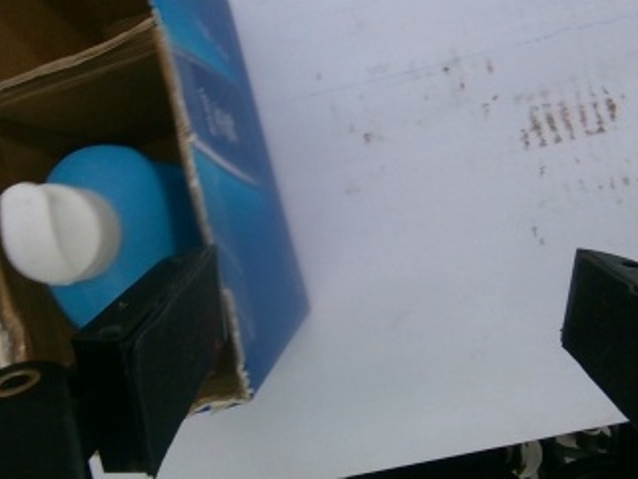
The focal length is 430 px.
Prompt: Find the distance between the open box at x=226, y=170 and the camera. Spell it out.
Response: two hundred ten millimetres

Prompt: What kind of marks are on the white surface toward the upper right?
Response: Brownish smudges and short streaks

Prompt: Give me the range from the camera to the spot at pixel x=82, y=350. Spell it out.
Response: sixty-five millimetres

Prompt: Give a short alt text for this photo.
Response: Robot gripper above a boxed bottle

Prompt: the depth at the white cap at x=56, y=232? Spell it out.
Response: one hundred forty millimetres

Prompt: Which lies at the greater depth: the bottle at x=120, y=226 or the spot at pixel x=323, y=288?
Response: the spot at pixel x=323, y=288

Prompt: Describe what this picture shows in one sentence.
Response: A blue bottle with a white top sits inside an open cardboard box on a white surface, with black gripper jaws at the edges of the view.

